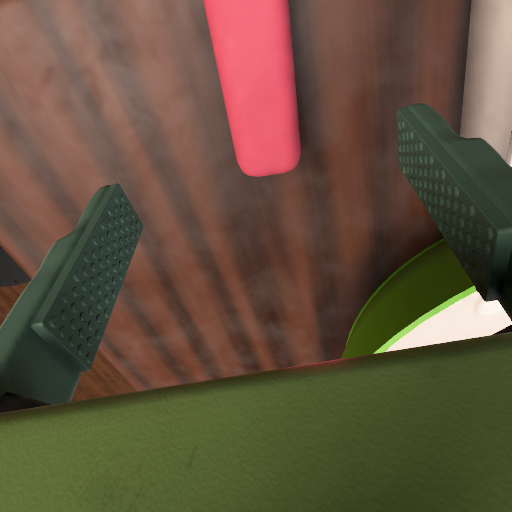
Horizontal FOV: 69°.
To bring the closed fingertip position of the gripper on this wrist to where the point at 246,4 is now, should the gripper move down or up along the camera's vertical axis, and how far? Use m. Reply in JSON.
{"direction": "up", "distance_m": 0.111}

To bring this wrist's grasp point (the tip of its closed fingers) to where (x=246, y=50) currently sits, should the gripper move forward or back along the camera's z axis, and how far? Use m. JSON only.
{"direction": "forward", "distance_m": 0.083}

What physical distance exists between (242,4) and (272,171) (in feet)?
0.352

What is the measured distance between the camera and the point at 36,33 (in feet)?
0.806

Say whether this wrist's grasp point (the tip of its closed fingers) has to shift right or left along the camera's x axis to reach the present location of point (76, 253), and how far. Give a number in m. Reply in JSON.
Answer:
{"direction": "left", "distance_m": 0.055}

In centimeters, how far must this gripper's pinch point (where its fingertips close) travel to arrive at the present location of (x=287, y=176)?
17.8

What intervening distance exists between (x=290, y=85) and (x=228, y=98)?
0.137 ft

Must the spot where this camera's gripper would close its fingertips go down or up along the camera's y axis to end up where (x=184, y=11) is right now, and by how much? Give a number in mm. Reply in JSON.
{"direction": "up", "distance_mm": 125}

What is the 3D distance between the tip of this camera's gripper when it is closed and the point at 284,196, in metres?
0.188

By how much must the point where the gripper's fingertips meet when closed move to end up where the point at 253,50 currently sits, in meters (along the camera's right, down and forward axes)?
(-0.002, -0.093, 0.083)

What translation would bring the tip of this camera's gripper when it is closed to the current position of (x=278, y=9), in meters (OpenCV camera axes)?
(0.013, -0.111, 0.072)

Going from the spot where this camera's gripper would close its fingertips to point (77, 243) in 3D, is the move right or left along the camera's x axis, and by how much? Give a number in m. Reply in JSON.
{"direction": "left", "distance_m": 0.056}

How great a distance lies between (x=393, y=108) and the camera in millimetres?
279

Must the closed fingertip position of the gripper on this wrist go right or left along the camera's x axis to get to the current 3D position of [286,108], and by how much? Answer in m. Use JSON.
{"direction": "right", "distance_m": 0.020}

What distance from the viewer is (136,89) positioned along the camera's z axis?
0.882 ft

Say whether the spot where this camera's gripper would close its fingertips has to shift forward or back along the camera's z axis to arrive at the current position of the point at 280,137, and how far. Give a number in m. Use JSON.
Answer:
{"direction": "forward", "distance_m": 0.119}

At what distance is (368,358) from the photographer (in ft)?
0.158

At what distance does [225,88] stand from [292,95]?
0.045 meters

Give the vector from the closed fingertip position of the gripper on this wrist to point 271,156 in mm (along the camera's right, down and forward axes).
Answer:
(11, -41, 128)

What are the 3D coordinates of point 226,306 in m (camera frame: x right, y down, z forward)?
(-0.033, 0.057, 0.421)
